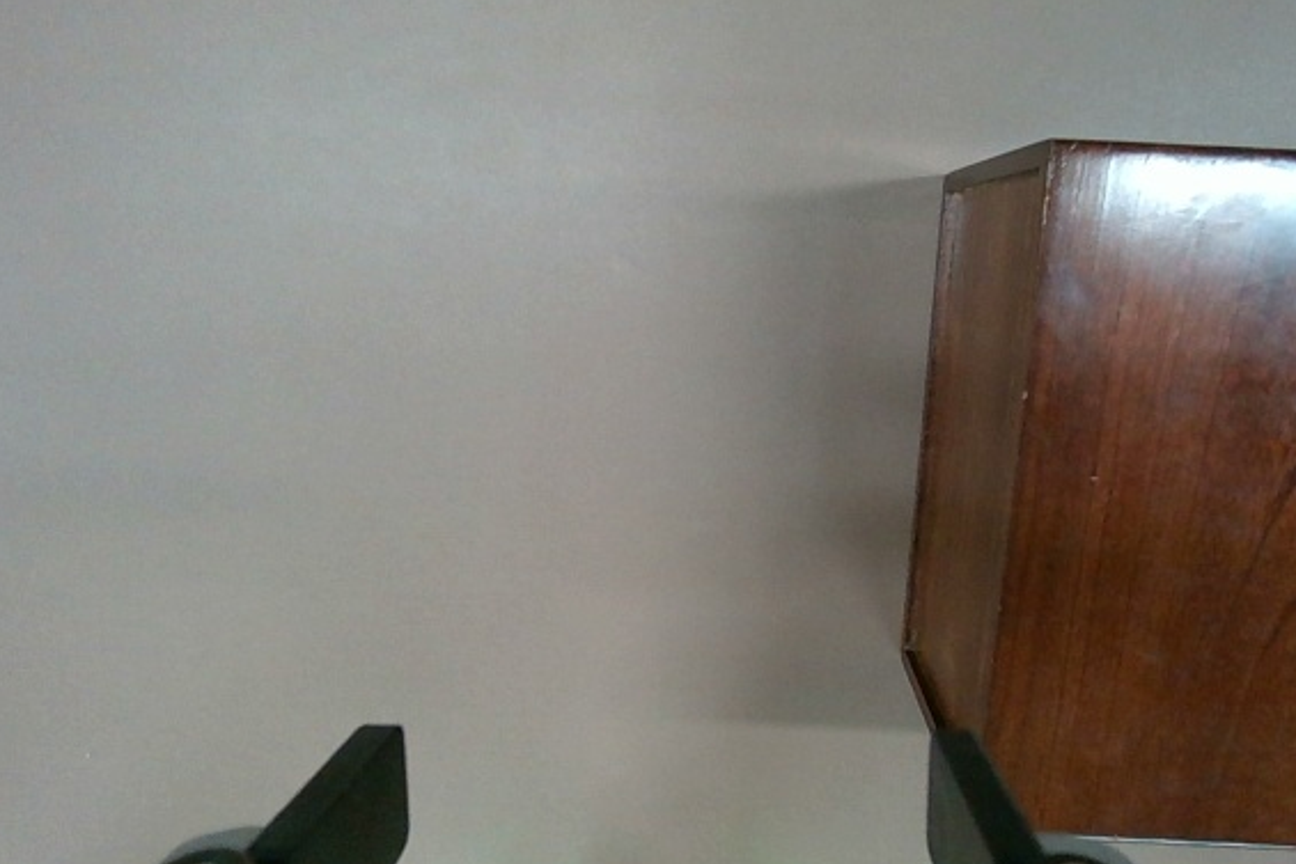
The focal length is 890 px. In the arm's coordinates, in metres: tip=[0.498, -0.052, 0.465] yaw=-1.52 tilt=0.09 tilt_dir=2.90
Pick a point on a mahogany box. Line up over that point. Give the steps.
Mahogany box: at (1198, 503)
Where the gripper would land: (725, 412)
Offset right in the picture ≈ 0.227 m
Offset up in the picture ≈ -0.018 m
Picture right, in the arm's axes = (cos(yaw), sin(yaw)) = (cos(-1.52), sin(-1.52)) = (0.051, -0.999)
Picture up, in the arm's axes = (-sin(yaw), cos(yaw)) = (0.999, 0.051)
Move = offset right × picture right + offset up × picture up = 0.227 × (0.051, -0.999) + (-0.018) × (0.999, 0.051) = (-0.006, -0.228) m
Goal = tip + move = (0.498, -0.052) + (-0.006, -0.228) = (0.492, -0.280) m
Length of the move = √((-0.006)² + (-0.228)²) = 0.228 m
Lined up to begin with (within 0.02 m)? 0.228 ≥ 0.02, so no
